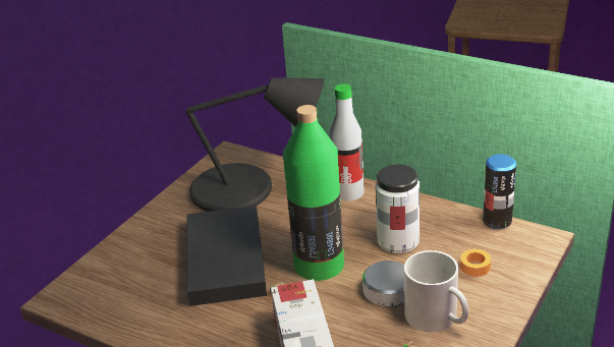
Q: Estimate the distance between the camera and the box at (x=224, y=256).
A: 150 cm
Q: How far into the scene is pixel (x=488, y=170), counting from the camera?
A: 150 cm
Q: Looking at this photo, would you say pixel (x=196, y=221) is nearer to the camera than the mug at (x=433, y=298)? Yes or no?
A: No
